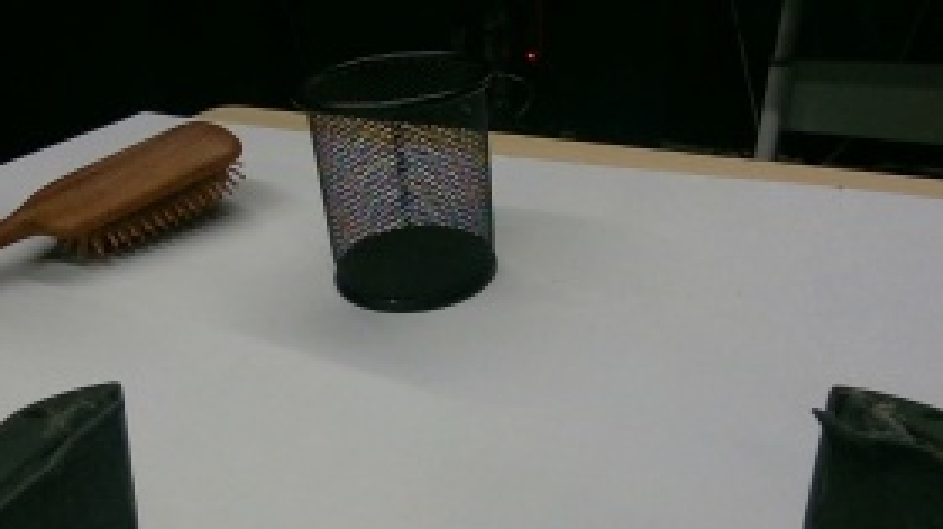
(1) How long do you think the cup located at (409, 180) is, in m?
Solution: 0.13 m.
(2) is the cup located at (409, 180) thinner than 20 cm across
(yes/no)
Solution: Yes.
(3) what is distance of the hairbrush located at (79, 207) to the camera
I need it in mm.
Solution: 411 mm.
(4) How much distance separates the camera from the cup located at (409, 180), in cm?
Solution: 31 cm.
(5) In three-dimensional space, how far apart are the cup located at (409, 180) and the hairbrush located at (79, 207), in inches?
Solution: 8 in.
